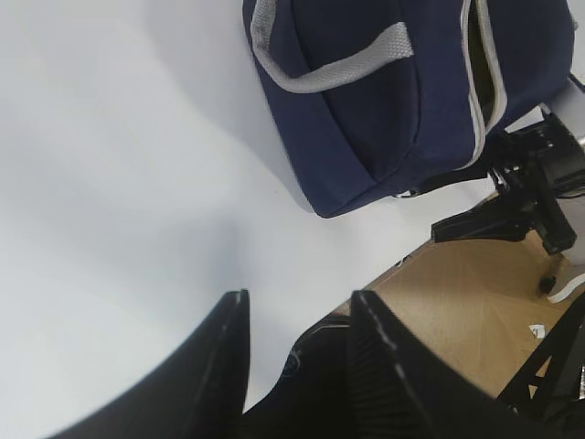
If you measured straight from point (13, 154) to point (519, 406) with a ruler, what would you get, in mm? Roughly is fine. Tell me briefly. Somewhere around 645 mm.
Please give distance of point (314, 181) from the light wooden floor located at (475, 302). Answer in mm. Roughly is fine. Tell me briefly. 1202 mm or so.
